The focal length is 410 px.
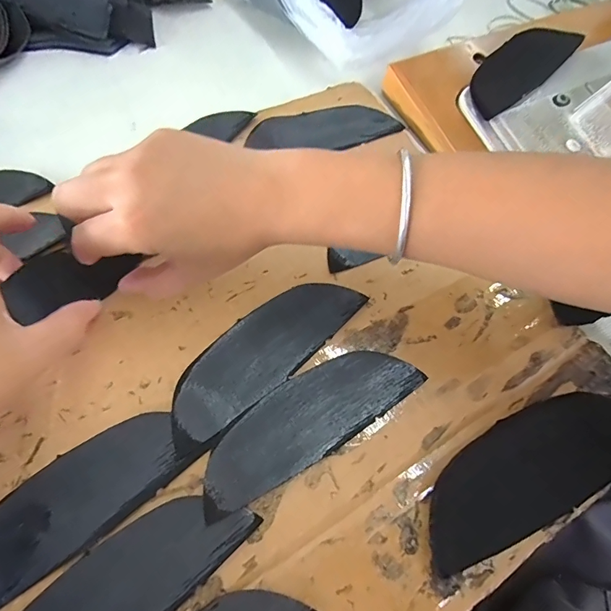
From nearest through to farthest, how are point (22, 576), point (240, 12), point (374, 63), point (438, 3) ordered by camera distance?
1. point (22, 576)
2. point (438, 3)
3. point (374, 63)
4. point (240, 12)

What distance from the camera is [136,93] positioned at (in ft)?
1.167

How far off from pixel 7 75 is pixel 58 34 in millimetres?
57

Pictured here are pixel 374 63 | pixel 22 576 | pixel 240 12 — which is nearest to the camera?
pixel 22 576

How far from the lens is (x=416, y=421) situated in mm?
248

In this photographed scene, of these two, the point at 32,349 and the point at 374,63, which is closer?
the point at 32,349

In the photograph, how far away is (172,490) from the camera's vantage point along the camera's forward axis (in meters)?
0.221

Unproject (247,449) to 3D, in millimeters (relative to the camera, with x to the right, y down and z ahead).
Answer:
(-33, 81, 232)

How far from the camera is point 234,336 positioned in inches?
10.24

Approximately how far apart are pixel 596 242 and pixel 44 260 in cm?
29.4

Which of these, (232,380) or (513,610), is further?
(513,610)

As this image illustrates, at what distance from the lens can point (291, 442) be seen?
0.234 meters

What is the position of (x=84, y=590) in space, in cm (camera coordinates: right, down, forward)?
(-10.6, 13.6, 19.8)

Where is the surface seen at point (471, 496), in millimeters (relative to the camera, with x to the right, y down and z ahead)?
(89, 102, 222)

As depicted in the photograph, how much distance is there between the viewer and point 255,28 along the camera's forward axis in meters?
0.403

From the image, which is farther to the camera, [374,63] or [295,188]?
[374,63]

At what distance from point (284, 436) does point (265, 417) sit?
0.61 inches

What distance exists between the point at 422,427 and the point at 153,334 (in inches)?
6.85

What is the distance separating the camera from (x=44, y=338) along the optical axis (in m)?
0.206

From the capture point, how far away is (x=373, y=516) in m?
0.224

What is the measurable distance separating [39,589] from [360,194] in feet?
0.793

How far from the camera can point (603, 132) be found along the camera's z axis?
0.325 m

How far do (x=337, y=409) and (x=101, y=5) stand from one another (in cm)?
40.4
